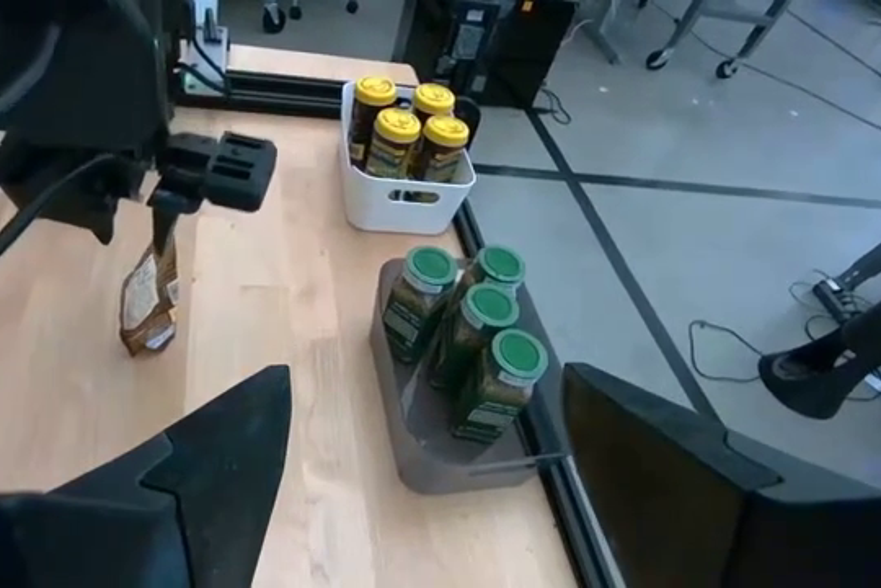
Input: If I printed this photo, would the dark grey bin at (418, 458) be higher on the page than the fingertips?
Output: No.
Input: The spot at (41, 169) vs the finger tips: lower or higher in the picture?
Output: The spot at (41, 169) is higher in the picture.
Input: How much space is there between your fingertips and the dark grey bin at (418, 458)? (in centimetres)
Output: Distance is 29.8 cm.
